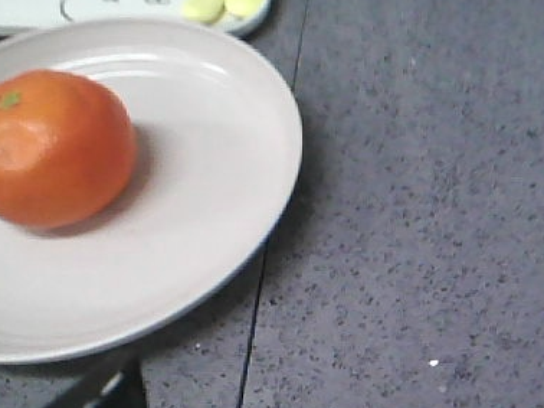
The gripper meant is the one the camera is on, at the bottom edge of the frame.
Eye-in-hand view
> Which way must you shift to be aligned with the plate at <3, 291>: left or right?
left
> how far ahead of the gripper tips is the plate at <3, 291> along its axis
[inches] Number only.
6.7
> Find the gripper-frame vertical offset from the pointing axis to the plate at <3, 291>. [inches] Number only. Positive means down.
2.8
